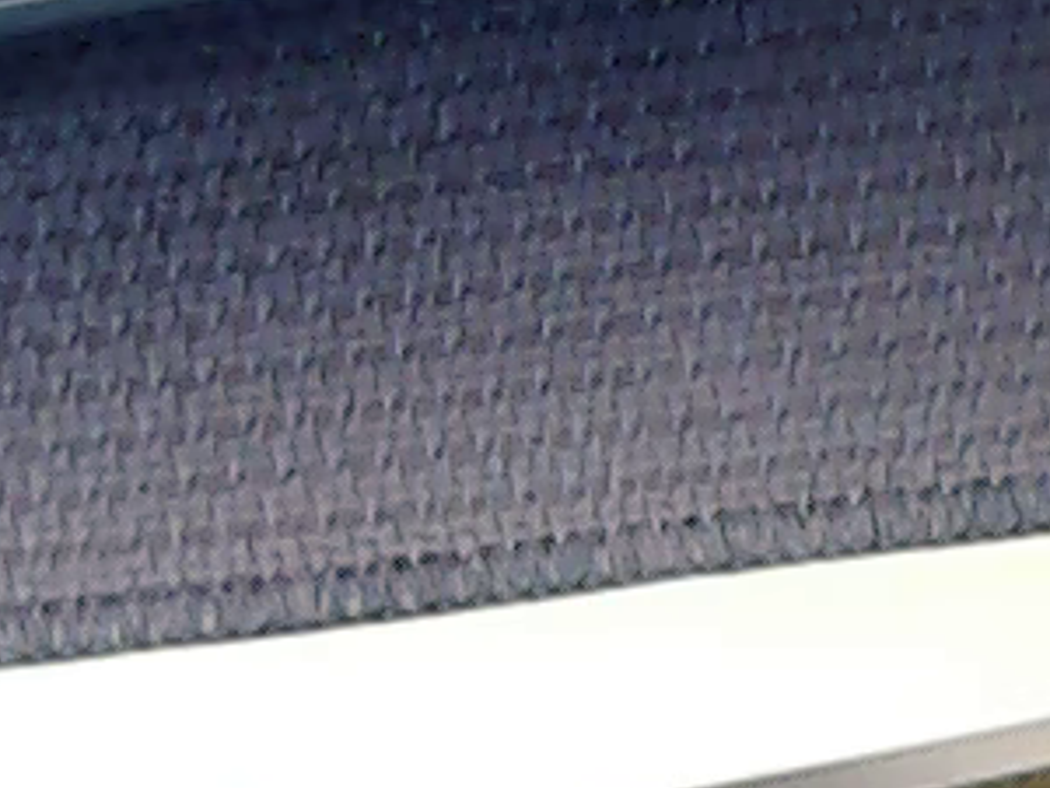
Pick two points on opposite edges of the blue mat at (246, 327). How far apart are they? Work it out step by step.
True span ~ 9.0 cm
Opposite edges: (206, 8), (285, 626)
Apparent span = sqrt((285 - 206)**2 + (626 - 8)**2) = 623 px
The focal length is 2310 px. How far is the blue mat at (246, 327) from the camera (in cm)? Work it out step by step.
Depth = focal length * true span / apparent span = 2310 * 9.0 / 623 = 33.4 cm
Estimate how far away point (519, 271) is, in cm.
32.8
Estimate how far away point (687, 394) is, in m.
0.329
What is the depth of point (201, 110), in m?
0.327
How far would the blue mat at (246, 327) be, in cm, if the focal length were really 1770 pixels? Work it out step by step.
Depth = focal length * true span / apparent span = 1770 * 9.0 / 623 = 25.6 cm
